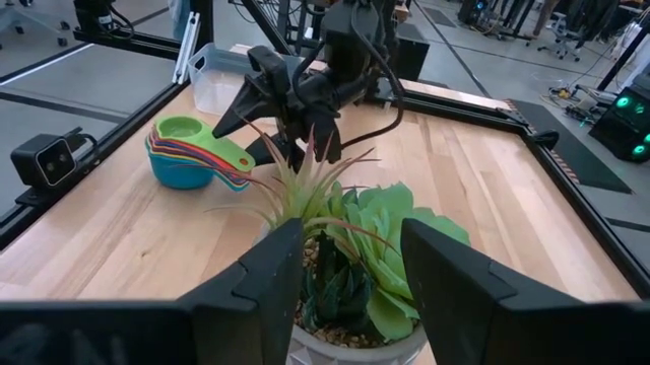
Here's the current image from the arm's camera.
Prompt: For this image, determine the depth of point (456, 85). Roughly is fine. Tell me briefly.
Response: Looks like 3488 millimeters.

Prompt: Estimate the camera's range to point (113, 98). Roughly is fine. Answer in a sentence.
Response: It's roughly 2103 millimeters from the lens.

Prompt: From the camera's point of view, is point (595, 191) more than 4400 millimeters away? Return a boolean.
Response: False

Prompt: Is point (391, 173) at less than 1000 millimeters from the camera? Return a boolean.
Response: True

